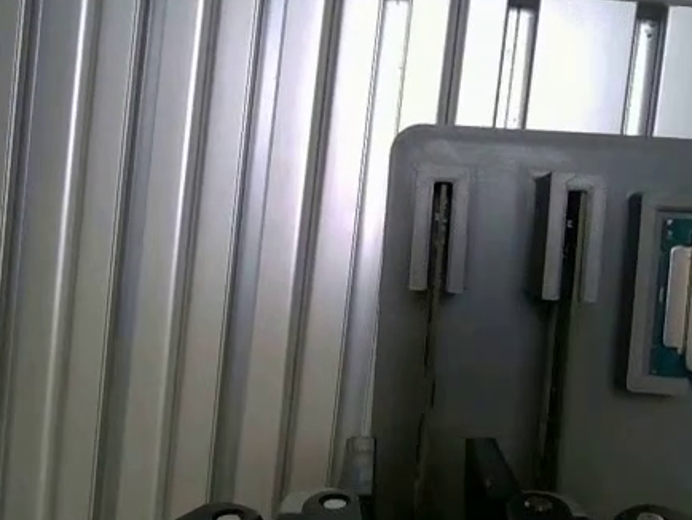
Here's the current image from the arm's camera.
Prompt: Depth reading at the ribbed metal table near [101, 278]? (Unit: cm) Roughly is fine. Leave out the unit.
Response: 22

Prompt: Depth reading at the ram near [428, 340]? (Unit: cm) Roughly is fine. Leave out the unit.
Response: 18

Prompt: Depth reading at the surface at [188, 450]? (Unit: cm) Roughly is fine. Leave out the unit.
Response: 21

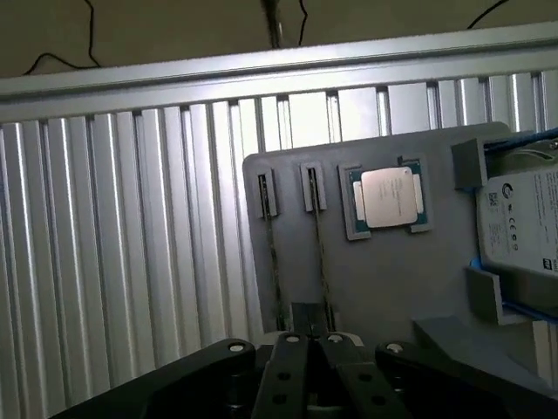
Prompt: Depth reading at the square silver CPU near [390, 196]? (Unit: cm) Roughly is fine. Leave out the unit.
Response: 25

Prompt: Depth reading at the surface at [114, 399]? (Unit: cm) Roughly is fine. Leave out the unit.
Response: 8

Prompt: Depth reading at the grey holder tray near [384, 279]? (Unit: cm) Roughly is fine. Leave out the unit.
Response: 26

